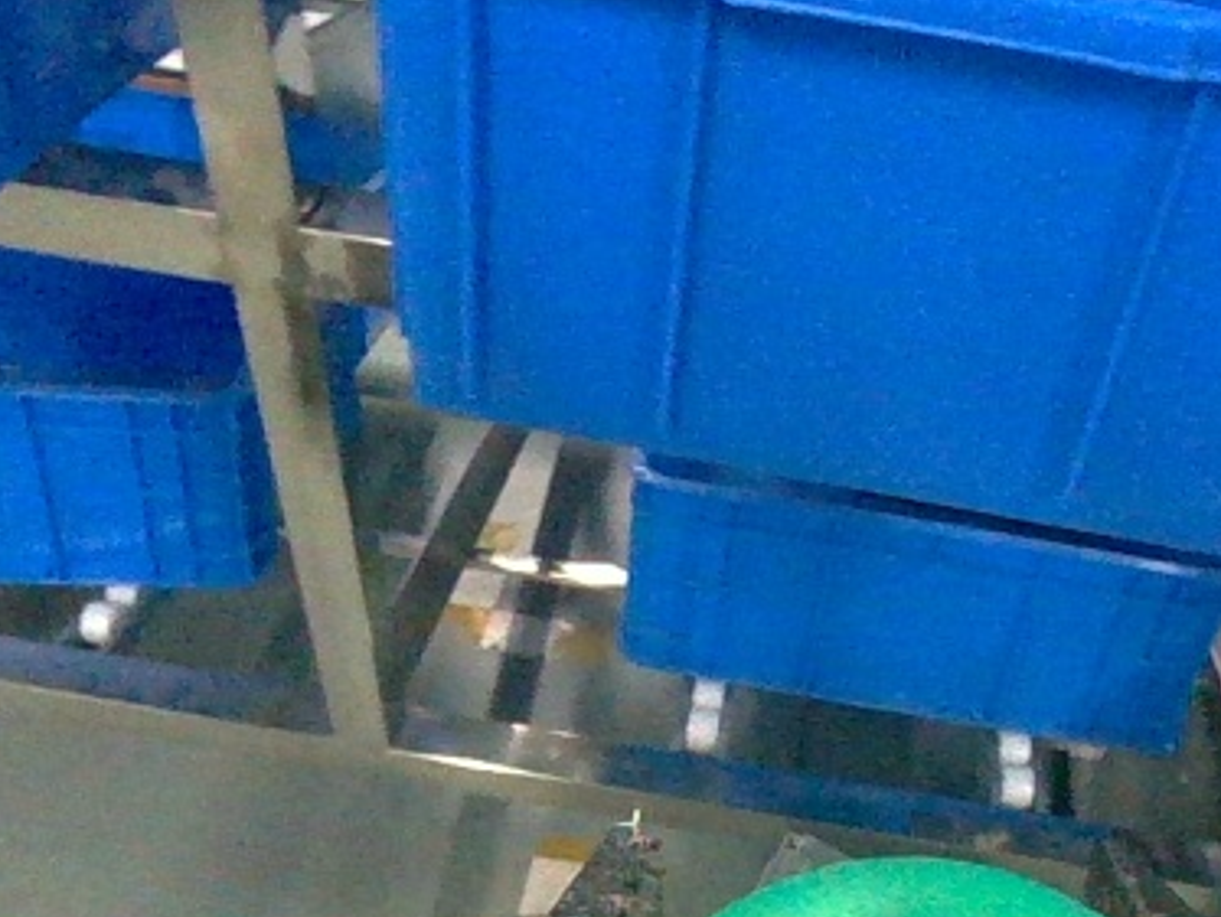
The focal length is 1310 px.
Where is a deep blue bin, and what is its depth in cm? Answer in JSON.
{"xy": [990, 141], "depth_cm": 35.8}
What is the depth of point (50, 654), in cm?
89.5
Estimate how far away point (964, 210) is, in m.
0.37
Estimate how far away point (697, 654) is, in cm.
94.0
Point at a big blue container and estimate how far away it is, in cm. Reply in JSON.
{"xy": [830, 595], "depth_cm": 89.5}
